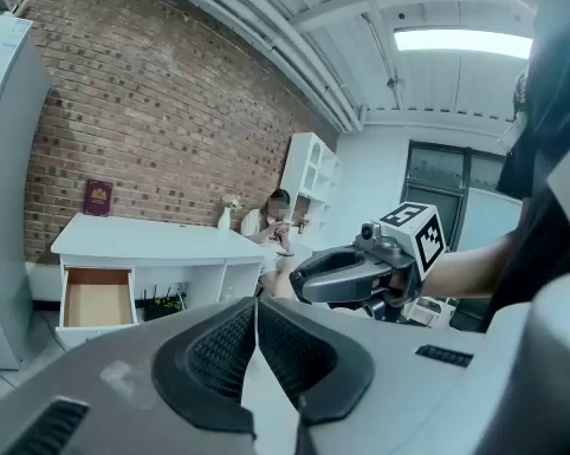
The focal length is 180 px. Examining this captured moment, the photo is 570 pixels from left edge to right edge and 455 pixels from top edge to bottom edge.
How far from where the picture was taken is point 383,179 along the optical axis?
102.00 inches

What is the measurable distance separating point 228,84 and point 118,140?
3.406 ft

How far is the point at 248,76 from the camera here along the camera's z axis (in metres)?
1.359

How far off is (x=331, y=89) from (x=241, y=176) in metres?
1.527

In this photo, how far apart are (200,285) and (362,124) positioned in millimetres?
3128

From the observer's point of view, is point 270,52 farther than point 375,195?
No

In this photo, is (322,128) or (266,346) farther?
(322,128)

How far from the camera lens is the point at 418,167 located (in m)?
2.472

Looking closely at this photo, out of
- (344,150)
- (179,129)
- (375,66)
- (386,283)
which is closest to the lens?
(386,283)

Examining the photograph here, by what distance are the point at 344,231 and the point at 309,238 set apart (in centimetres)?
66.9

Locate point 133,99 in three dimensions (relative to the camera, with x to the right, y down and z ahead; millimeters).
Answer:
(-972, -837, 741)

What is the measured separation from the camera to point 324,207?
2.540m

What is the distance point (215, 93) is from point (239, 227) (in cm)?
126.8

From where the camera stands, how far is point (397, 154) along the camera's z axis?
2.496m

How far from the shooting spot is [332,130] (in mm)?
2841

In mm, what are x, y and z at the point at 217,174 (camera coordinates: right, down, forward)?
(-587, -465, 1441)

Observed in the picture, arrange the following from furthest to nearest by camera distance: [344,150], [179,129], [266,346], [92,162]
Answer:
1. [344,150]
2. [179,129]
3. [92,162]
4. [266,346]

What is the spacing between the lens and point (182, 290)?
4.433ft

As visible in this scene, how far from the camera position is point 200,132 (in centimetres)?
120.3

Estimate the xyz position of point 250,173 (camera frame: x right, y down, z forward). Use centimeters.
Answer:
(-34.5, -55.2, 173.0)

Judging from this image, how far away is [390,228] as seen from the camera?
220 mm

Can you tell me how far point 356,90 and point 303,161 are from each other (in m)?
1.574

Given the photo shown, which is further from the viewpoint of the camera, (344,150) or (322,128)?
(344,150)
